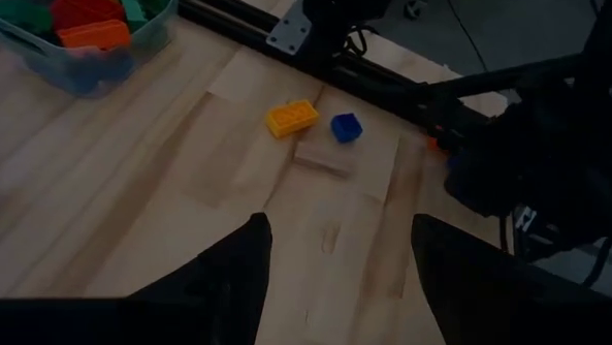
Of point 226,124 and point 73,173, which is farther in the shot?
point 226,124

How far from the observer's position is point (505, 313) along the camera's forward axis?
61 mm

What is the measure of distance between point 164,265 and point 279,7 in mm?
472

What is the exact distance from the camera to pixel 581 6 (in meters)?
3.305

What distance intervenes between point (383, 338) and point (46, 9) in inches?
19.17

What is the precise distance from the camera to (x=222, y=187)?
15.31 inches

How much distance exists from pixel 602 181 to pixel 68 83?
0.541 metres

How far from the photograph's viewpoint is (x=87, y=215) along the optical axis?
0.336 metres

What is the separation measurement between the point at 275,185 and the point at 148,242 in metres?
0.150

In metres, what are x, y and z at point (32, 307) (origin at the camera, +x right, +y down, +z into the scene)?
(-0.028, 0.014, 0.035)

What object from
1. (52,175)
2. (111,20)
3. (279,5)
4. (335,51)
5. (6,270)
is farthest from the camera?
(279,5)

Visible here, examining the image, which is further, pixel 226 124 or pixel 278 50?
pixel 278 50

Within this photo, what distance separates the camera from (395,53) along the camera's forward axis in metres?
0.608

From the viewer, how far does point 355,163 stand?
1.502 feet

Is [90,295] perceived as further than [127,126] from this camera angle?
No

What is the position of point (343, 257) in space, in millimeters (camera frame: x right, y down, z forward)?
(43, 97, 381)

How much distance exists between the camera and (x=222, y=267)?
0.226 feet

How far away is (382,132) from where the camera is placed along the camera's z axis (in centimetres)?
50.2

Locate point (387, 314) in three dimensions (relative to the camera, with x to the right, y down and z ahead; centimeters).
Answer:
(8.9, 15.4, 35.9)

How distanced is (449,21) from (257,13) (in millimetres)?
2417

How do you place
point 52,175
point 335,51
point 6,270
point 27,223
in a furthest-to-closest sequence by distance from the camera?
point 335,51, point 52,175, point 27,223, point 6,270

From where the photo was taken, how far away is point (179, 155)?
15.62 inches

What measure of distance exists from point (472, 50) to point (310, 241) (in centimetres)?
247.1
